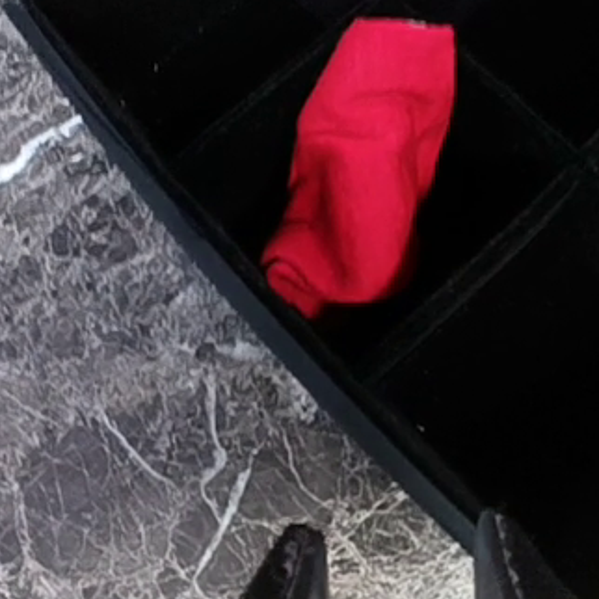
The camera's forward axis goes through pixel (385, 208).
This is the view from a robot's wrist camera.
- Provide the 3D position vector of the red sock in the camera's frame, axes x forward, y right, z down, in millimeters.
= (171, -3, -25)
